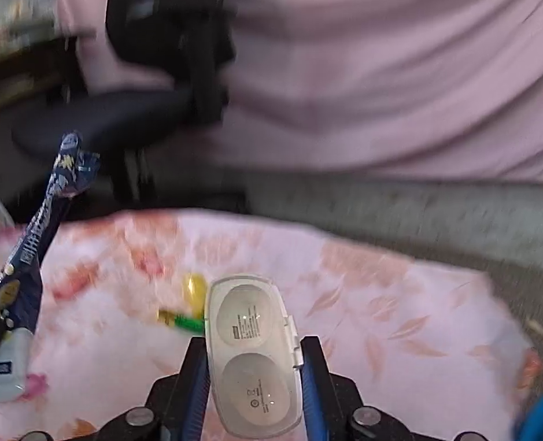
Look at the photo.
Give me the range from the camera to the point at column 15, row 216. Approximately 44.5 inches.
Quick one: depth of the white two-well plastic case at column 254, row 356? Approximately 4.4 inches.
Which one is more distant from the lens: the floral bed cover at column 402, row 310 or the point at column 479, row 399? The floral bed cover at column 402, row 310.
